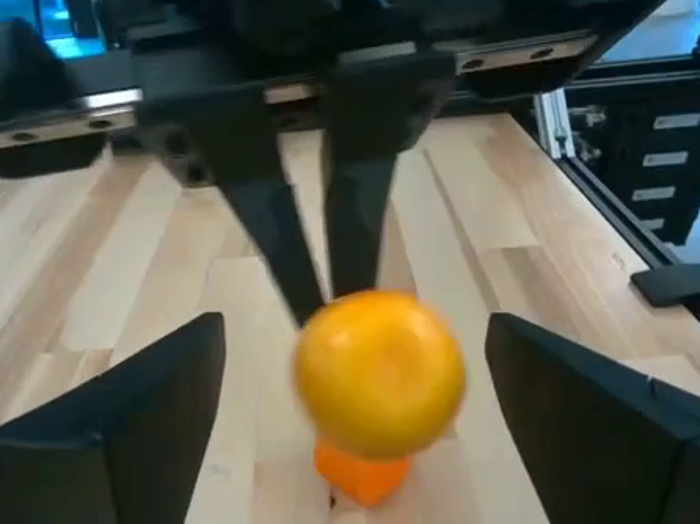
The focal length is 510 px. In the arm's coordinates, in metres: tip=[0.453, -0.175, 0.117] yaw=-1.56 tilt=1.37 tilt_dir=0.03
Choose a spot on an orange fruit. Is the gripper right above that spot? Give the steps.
Orange fruit: pixel (380, 371)
Going straight down, the gripper lands at: (366, 335)
Error right in the image ≈ 0.003 m
Error up in the image ≈ -0.006 m
Image right, in the arm's axes = (cos(yaw), sin(yaw)) = (cos(-1.56), sin(-1.56)) = (0.011, -1.000)
Image up, in the arm's axes = (-sin(yaw), cos(yaw)) = (1.000, 0.011)
Move = error right × image right + error up × image up = 0.003 × (0.011, -1.000) + (-0.006) × (1.000, 0.011) = (-0.006, -0.003) m
Goal = tip + move = (0.453, -0.175) + (-0.006, -0.003) = (0.447, -0.178) m
Distance to move = √((-0.006)² + (-0.003)²) = 0.007 m
Lined up (within 0.02 m)? 0.007 < 0.02, so yes
